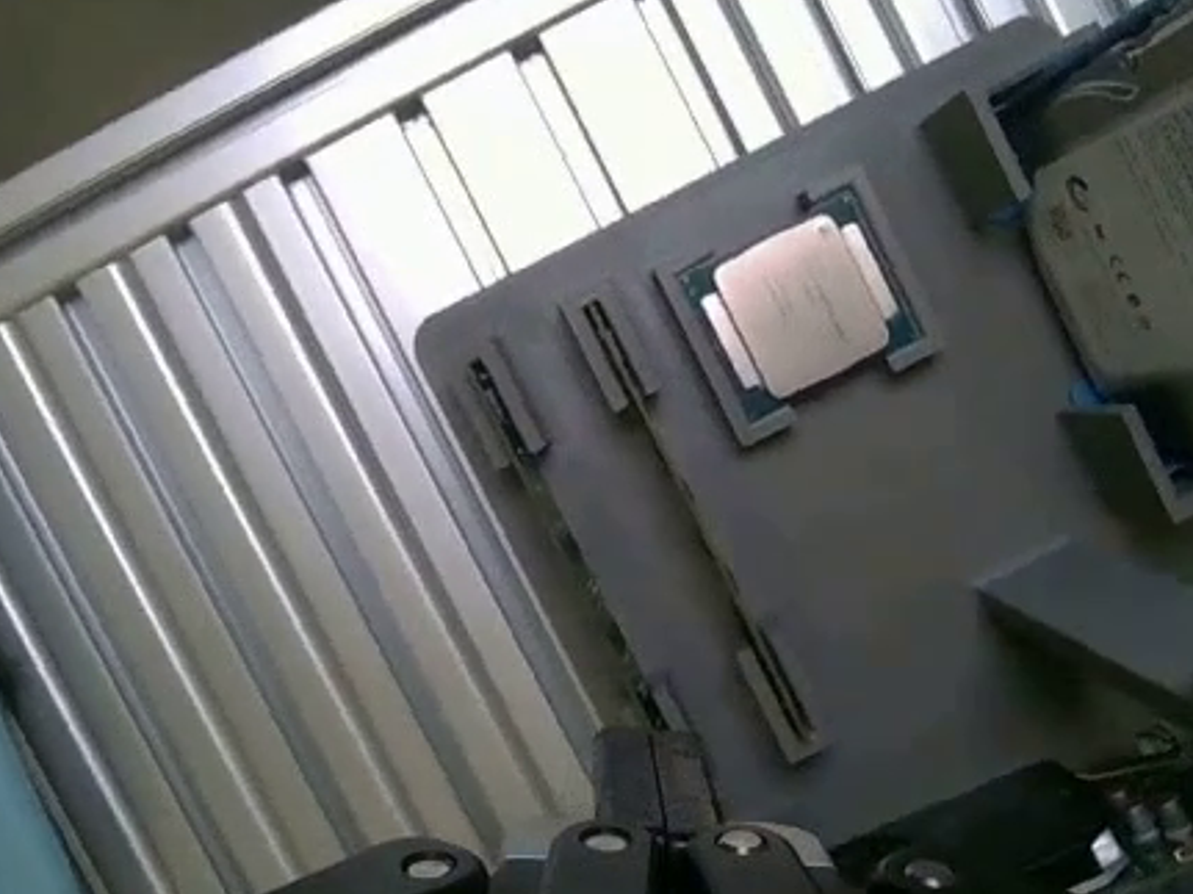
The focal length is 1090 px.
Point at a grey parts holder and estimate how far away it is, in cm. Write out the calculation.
Pixel: (757, 568)
Opposite edges: (563, 634), (1077, 373)
Span in the image = √((1077 − 563)² + (634 − 373)²) = 576 px
True span ≈ 17.0 cm
Distance from the camera = focal length × true span / span in the image = 1090 × 17.0 / 576 = 32.2 cm
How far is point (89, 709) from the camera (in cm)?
34.5
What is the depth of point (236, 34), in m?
1.193
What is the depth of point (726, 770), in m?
0.327
